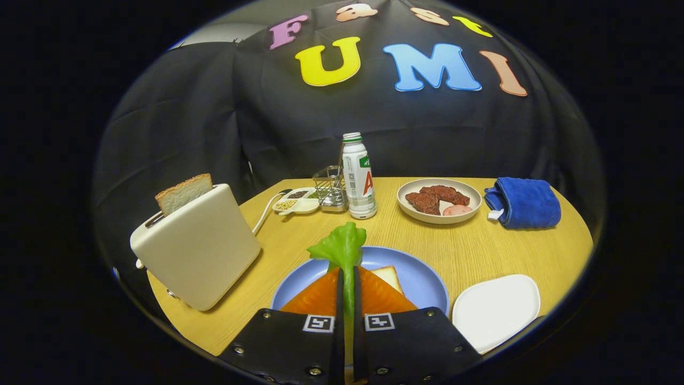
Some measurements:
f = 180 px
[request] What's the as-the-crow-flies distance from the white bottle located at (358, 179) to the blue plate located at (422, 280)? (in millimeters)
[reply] 242 millimeters
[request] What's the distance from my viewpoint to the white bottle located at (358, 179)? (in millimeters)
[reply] 348 millimeters
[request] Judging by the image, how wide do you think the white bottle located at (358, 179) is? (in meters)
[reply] 0.055 meters
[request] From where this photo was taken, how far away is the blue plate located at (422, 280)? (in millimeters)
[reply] 180 millimeters
